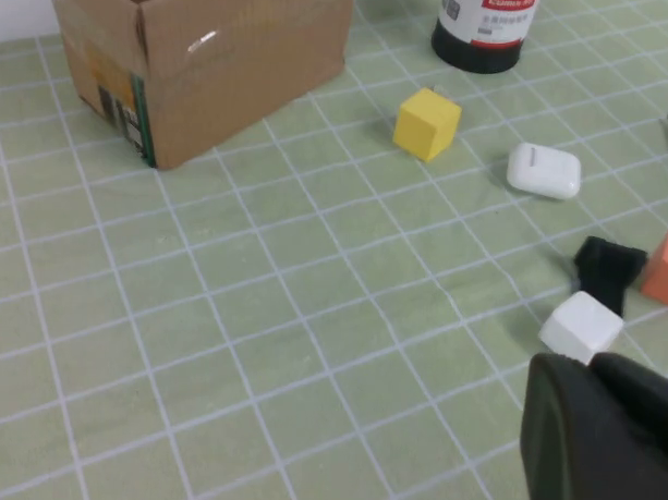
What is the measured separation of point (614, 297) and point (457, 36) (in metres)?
0.277

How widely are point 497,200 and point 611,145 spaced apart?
0.137m

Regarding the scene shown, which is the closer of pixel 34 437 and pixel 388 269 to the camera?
pixel 34 437

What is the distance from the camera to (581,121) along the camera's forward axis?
22.65 inches

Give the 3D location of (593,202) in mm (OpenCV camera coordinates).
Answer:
(197, -36, 509)

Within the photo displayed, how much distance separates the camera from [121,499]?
0.329 metres

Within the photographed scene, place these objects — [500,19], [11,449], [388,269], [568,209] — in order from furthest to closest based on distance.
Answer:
[500,19] > [568,209] > [388,269] > [11,449]

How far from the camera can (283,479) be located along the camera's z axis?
0.343 m

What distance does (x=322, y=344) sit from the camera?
0.397 meters

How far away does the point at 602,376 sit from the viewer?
10.1 cm

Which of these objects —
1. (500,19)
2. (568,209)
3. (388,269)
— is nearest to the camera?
(388,269)

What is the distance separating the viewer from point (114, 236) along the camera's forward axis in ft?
1.426

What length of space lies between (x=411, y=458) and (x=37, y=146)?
1.115ft

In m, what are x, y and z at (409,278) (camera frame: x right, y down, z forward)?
(0.050, 0.019, 0.437)

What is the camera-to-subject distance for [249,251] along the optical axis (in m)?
0.438

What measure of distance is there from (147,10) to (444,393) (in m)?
0.277

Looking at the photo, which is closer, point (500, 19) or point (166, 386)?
point (166, 386)

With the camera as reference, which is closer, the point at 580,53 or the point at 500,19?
the point at 500,19

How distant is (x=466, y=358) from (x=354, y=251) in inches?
4.10

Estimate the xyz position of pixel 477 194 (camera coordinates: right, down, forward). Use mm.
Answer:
(107, -41, 495)

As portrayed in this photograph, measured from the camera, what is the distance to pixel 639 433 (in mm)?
83

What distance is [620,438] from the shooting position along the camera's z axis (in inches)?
3.17

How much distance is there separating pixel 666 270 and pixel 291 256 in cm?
24.4
